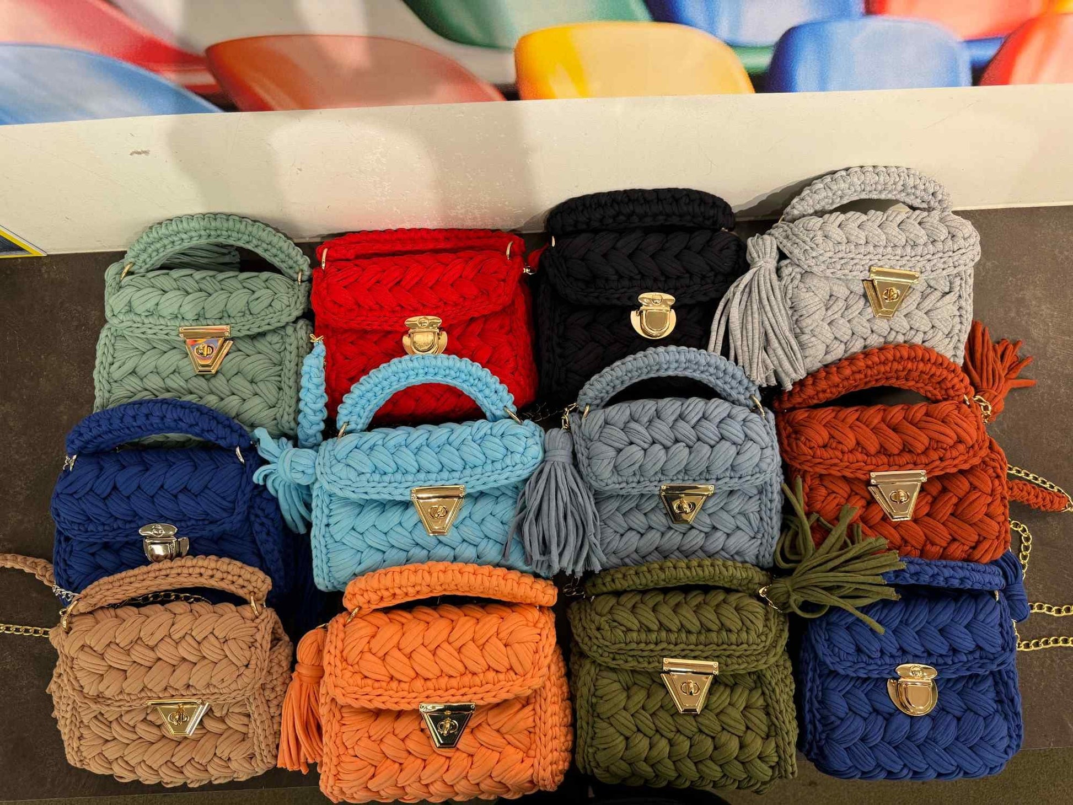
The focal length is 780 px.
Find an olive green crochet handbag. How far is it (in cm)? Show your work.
Location: (681, 677)
Endpoints: (617, 568), (750, 789)
Apparent size = √((750 - 617)² + (789 - 568)²) = 258 px
True size ≈ 22.0 cm
Depth = focal length × true size / apparent size = 780 × 22.0 / 258 = 66.5 cm
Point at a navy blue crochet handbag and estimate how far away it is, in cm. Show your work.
Location: (163, 496)
Endpoints: (56, 487), (277, 504)
Apparent size = √((277 - 56)² + (504 - 487)²) = 222 px
True size ≈ 19.7 cm
Depth = focal length × true size / apparent size = 780 × 19.7 / 222 = 69.2 cm
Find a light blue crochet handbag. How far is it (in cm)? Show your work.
Location: (402, 472)
Endpoints: (255, 479), (540, 462)
Apparent size = √((540 - 255)² + (479 - 462)²) = 286 px
True size ≈ 24.8 cm
Depth = focal length × true size / apparent size = 780 × 24.8 / 286 = 67.6 cm
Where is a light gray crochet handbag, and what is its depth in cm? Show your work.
Location: (852, 278)
Endpoints: (708, 342), (970, 224)
Apparent size = √((970 - 708)² + (342 - 224)²) = 287 px
True size ≈ 26.6 cm
Depth = focal length × true size / apparent size = 780 × 26.6 / 287 = 72.3 cm
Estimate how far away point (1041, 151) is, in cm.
75.5
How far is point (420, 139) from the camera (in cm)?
68.8
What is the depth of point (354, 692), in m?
0.638
